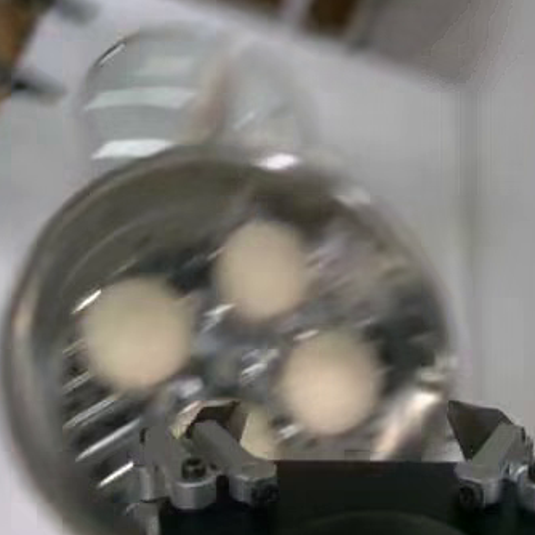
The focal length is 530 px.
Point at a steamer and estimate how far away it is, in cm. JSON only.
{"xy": [32, 333], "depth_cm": 34.7}
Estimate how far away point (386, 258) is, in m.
0.407
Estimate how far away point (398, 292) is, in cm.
40.1
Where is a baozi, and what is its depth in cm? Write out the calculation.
Pixel: (258, 266)
Opposite edges: (220, 292), (302, 247)
Apparent size = √((302 − 220)² + (292 − 247)²) = 94 px
Real size ≈ 7.1 cm
Distance from the camera = focal length × real size / apparent size = 530 × 7.1 / 94 = 40.0 cm
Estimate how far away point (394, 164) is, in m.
0.742
